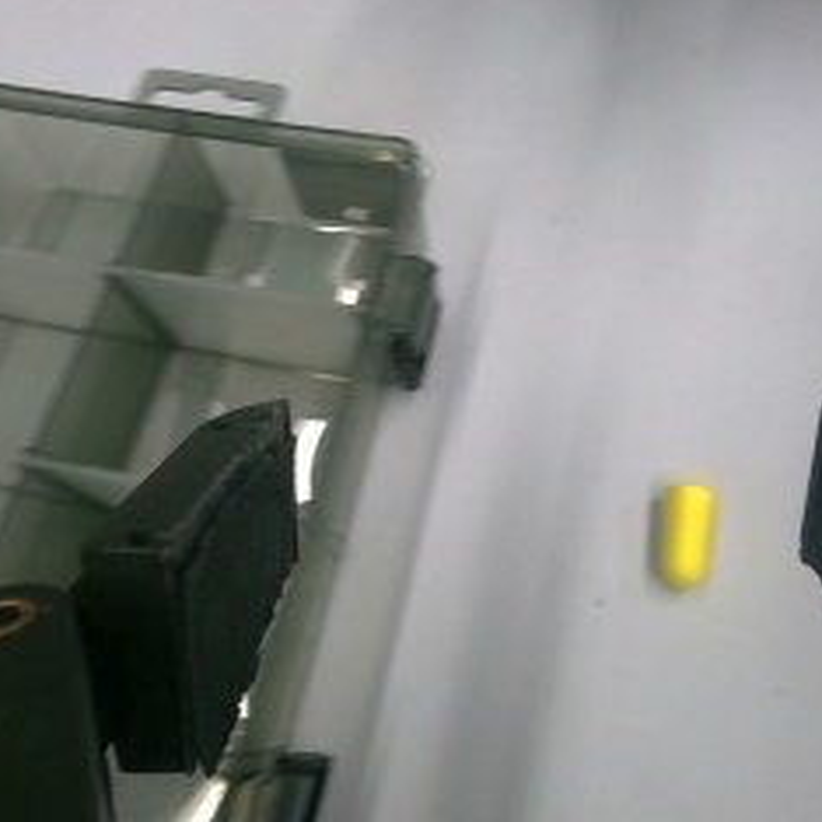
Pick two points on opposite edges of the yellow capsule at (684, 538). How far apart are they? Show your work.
True size ≈ 2.5 cm
Endpoints: (679, 589), (690, 485)
Apparent size = √((690 − 679)² + (589 − 485)²) = 105 px
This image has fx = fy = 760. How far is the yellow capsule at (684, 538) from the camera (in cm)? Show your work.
Depth = focal length × true size ÷ apparent size = 760 × 2.5 ÷ 105 = 18.1 cm
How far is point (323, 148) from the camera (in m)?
0.197
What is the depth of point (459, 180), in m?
0.238
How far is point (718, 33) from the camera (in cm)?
25.8
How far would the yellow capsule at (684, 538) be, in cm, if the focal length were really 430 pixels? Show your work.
Depth = focal length × true size ÷ apparent size = 430 × 2.5 ÷ 105 = 10.2 cm
